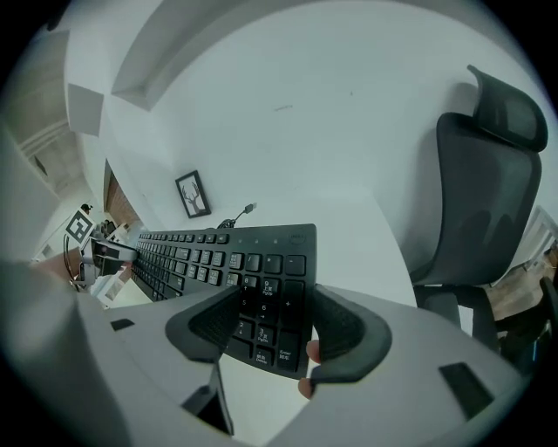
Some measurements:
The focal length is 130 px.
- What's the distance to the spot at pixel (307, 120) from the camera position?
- ~29.8 cm
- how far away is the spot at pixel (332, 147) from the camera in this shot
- ~32.5 cm
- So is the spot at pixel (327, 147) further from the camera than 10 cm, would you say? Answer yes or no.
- Yes
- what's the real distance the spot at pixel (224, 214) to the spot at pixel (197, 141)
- ~30.5 cm
